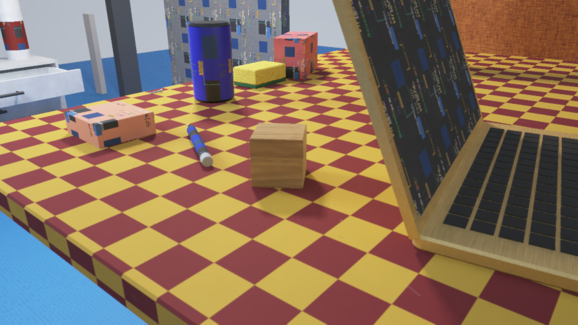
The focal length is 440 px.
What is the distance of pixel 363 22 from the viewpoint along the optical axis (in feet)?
0.985

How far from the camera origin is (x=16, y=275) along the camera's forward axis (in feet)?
4.401

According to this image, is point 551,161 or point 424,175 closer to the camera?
point 424,175

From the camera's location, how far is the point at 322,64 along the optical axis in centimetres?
102.5

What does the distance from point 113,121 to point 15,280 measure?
1089mm

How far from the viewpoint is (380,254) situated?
31.3 cm

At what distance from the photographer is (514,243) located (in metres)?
0.303

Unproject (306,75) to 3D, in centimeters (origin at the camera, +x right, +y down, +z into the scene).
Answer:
(3.4, -17.3, 87.4)

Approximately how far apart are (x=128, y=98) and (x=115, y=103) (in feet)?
0.480

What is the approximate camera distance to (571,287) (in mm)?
271

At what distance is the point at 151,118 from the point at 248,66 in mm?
304

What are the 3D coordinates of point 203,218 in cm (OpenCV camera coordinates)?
(-7.0, 4.6, 36.2)

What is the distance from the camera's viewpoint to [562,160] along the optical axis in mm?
437

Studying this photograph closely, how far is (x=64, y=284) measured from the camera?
130.0 centimetres

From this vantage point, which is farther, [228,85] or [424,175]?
[228,85]

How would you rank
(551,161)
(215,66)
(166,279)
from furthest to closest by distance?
(215,66)
(551,161)
(166,279)

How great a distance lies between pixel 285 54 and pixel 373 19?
1.821ft
